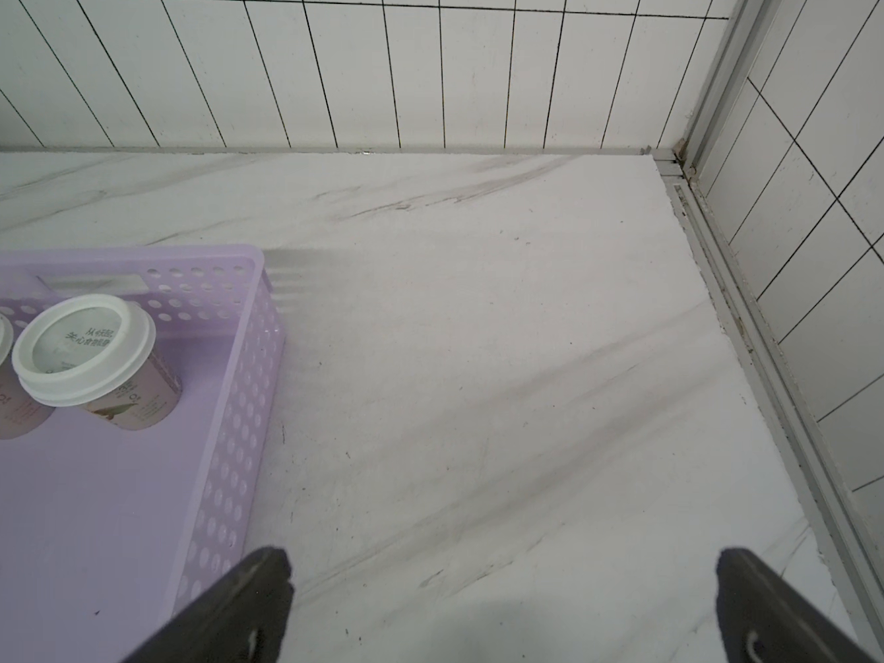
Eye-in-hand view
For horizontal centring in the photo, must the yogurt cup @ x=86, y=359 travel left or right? right
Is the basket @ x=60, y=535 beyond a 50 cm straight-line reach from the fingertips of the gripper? no
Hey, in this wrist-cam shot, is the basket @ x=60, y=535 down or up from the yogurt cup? down
